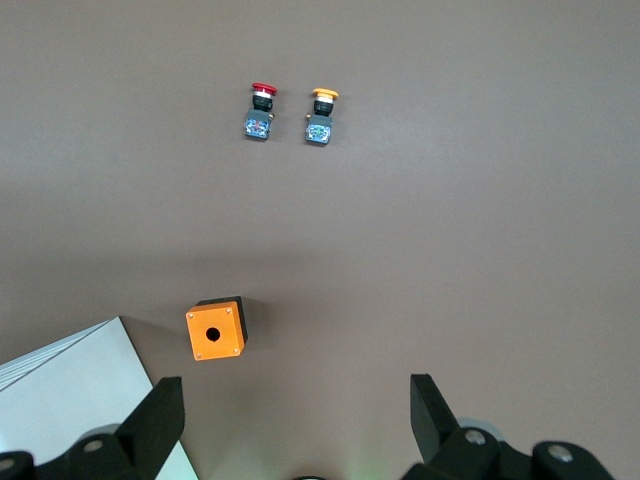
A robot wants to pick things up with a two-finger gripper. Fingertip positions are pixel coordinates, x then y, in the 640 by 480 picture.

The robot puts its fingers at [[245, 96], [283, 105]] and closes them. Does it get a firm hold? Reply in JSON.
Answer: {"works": true}

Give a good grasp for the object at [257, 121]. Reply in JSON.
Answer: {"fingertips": [[245, 108], [281, 117]]}

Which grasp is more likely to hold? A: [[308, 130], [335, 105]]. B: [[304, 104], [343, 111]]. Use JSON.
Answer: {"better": "B", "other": "too_narrow"}

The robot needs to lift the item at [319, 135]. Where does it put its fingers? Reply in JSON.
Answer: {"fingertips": [[304, 115], [338, 121]]}

